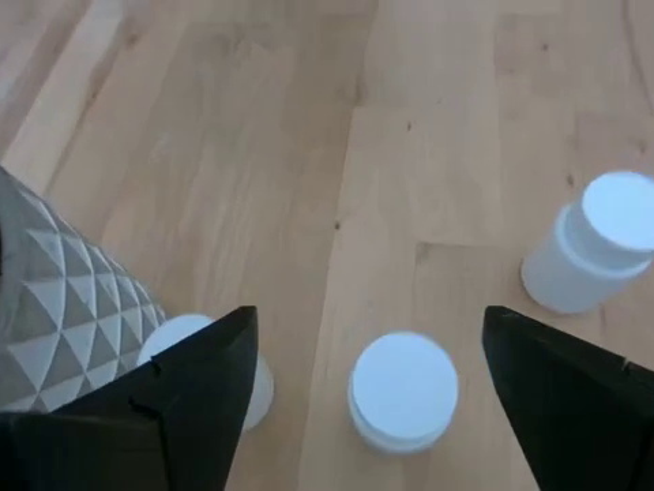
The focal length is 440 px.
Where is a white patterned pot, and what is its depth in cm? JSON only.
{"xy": [76, 314], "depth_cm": 14.8}
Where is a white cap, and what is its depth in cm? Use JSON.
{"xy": [403, 375], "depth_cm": 15.8}
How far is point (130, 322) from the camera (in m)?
0.187
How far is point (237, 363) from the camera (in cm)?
8.8
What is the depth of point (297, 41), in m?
0.347
